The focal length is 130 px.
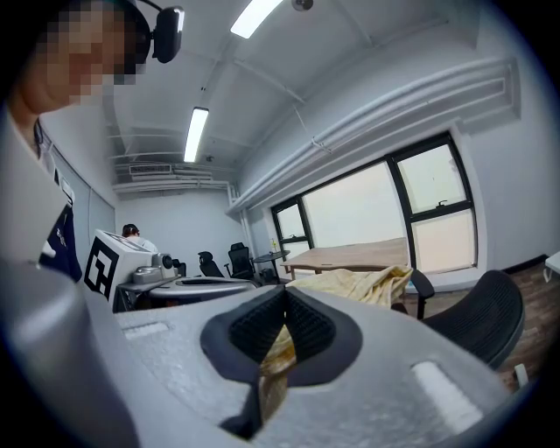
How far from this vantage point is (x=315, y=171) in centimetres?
205.8

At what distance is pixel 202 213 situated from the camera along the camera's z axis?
127.65 inches

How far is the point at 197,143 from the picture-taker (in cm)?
181.1

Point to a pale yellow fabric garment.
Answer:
(359, 285)

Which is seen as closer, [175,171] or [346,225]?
[346,225]

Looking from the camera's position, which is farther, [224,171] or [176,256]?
[224,171]

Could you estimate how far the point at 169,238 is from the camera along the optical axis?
103.22 inches

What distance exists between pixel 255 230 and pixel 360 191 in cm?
273.6

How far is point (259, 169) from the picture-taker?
9.613ft

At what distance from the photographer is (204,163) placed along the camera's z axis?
3.066m

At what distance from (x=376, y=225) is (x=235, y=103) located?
10.048 ft

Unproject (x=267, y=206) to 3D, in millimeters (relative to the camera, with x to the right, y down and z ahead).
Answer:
(-344, -366, 3177)

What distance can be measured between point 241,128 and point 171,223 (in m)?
2.764

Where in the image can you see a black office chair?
(479, 312)

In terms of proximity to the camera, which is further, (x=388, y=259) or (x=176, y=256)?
(x=176, y=256)

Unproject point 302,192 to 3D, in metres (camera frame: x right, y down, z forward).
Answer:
(0.429, -0.581, 2.667)

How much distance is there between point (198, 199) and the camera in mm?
3241

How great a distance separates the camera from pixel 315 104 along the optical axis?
65.93 inches

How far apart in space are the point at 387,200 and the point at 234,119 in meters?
2.995
